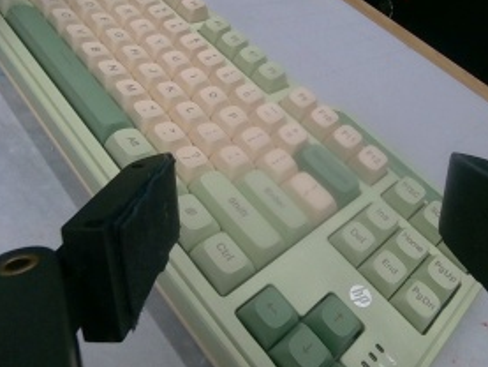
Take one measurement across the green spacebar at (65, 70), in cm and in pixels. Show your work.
Real size ≈ 1.7 cm
Endpoints: (54, 80), (79, 60)
Size in the image = sqrt((79 - 54)^2 + (80 - 60)^2) = 32 px
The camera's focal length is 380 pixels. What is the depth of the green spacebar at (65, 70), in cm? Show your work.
Depth = focal length * real size / size in the image = 380 * 1.7 / 32 = 20.2 cm
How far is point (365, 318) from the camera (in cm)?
15.9
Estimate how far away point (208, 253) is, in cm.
15.3
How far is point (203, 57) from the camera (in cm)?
23.7
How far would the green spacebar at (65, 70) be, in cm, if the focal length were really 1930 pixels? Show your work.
Depth = focal length * real size / size in the image = 1930 * 1.7 / 32 = 102.5 cm
